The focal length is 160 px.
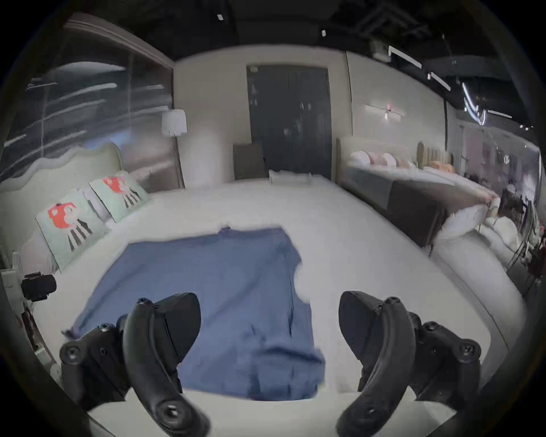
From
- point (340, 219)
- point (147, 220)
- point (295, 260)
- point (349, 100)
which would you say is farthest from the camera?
point (349, 100)

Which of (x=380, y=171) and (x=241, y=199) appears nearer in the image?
(x=241, y=199)

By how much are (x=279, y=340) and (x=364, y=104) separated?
143.89 inches

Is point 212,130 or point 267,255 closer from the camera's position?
point 267,255

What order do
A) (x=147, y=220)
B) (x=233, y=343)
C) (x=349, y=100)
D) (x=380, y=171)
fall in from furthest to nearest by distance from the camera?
1. (x=349, y=100)
2. (x=380, y=171)
3. (x=147, y=220)
4. (x=233, y=343)

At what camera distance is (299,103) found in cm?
232.5

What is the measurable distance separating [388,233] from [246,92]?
2910 mm

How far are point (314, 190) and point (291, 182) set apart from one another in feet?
0.66

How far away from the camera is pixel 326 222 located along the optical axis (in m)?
0.59

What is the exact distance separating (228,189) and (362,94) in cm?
320.4

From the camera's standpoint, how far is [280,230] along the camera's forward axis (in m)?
0.55

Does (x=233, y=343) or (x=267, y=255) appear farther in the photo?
(x=267, y=255)

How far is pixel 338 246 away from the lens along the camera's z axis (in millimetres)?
450

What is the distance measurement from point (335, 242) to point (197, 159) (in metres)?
2.81

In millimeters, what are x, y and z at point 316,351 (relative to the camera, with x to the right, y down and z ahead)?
(68, 208, 195)

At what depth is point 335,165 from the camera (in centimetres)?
284.7

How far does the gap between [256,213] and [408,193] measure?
1.48 metres

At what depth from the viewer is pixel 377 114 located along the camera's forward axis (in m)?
2.36

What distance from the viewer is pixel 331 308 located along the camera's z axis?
27.2 centimetres

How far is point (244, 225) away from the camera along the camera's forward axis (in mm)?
601

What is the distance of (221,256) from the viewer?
43.4 centimetres

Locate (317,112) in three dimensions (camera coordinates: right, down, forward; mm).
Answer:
(794, -1895, 2404)

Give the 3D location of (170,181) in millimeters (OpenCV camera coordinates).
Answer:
(-1696, -633, 2293)
